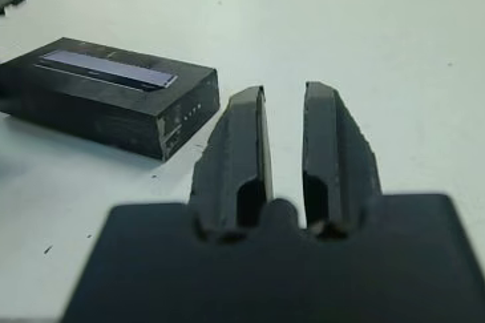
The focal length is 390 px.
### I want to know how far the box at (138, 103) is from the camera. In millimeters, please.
191 millimeters.

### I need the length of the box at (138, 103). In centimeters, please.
11.0 centimeters.

